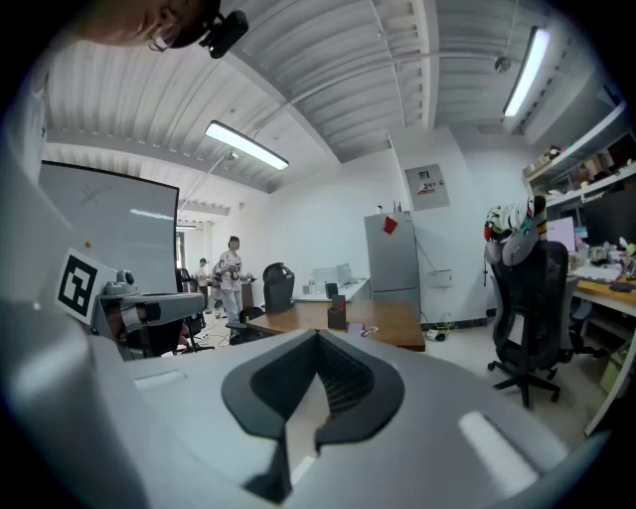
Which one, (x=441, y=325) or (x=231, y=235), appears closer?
(x=441, y=325)

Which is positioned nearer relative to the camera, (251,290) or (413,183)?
(413,183)

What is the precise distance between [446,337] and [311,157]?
3.297 m

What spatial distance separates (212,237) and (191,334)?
442.1 centimetres

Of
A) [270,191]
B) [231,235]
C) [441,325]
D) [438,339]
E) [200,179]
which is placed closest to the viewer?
[438,339]

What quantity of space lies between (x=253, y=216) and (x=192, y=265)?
271.9cm

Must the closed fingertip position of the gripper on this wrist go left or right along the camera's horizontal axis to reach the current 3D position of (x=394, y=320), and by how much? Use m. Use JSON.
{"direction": "right", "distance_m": 0.396}

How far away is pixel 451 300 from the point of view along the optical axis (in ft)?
4.892

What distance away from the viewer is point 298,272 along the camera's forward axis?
2.667m

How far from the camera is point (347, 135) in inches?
76.81

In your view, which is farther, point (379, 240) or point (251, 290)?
point (251, 290)

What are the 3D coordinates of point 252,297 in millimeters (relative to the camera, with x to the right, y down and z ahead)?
(-1552, 986, 3265)

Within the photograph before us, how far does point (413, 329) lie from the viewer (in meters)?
0.566

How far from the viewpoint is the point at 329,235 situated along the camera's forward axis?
239.2cm

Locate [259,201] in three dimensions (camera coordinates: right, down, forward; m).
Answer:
(-1.350, -1.224, 3.160)

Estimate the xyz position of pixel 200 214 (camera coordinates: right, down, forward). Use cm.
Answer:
(-336.2, -116.1, 350.9)

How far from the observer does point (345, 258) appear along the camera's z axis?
89.47 inches

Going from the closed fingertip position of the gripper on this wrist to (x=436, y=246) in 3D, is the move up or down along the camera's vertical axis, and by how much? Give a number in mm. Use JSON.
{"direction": "up", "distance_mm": 170}

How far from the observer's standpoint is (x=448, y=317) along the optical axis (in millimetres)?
1492

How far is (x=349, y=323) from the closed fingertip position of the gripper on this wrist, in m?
0.739

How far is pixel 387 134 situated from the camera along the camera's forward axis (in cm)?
190.3

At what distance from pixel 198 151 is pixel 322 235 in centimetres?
236.3

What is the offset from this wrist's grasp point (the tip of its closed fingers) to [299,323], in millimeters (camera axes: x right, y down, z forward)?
(-111, 351, 735)

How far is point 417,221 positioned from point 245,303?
3538mm

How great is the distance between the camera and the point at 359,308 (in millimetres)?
977

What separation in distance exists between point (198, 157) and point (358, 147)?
261.3cm

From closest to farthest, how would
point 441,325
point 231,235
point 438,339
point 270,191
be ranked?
1. point 438,339
2. point 441,325
3. point 270,191
4. point 231,235
